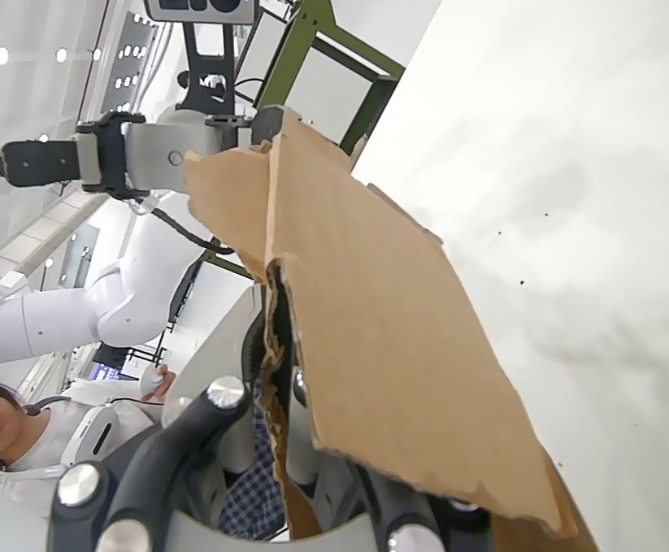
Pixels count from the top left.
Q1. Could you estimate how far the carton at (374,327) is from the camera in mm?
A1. Its depth is about 94 millimetres.

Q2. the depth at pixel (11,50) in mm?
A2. It's 3987 millimetres away.

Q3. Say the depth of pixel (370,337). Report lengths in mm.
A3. It's 91 millimetres away.

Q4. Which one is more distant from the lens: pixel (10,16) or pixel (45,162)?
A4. Pixel (10,16), I'd say.

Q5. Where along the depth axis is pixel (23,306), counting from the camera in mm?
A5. Around 443 millimetres.

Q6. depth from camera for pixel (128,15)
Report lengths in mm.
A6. The depth is 5459 millimetres.

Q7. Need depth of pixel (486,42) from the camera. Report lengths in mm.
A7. Around 437 millimetres.

